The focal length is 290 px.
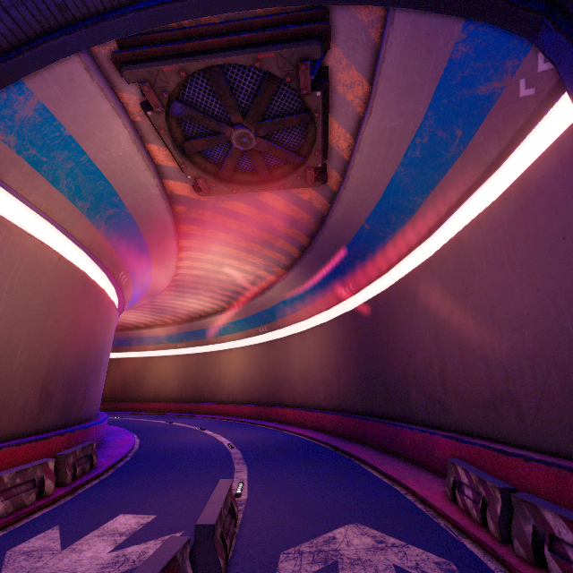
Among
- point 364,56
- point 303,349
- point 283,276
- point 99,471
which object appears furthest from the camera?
point 303,349

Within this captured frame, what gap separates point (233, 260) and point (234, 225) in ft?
16.9

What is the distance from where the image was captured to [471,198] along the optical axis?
9242 mm

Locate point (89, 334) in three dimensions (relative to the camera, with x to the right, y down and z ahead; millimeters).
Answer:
(-9266, 2258, 13508)

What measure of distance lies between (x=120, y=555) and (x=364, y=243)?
1412 centimetres

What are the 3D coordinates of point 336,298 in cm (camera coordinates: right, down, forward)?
(346, 84, 1994)

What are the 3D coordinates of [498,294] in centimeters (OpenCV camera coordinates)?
(582, 21, 788)

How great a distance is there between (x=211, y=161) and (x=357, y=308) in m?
11.6

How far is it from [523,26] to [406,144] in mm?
4133

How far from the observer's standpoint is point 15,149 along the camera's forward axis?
27.0ft

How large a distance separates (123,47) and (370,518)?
13.7 m

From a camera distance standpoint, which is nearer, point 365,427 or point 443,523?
point 443,523

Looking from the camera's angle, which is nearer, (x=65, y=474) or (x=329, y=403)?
(x=65, y=474)

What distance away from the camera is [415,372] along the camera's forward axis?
12.1 metres

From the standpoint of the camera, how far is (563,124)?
622 cm

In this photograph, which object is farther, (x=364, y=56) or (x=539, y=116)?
(x=364, y=56)

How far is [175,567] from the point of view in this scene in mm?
3713

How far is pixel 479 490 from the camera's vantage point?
20.3 feet

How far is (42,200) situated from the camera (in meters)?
9.45

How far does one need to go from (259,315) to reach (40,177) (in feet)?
73.6

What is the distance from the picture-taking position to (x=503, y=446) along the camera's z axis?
737 centimetres

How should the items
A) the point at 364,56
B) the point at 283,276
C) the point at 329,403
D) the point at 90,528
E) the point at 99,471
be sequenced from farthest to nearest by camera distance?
the point at 283,276, the point at 329,403, the point at 99,471, the point at 364,56, the point at 90,528

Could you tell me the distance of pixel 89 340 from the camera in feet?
44.2
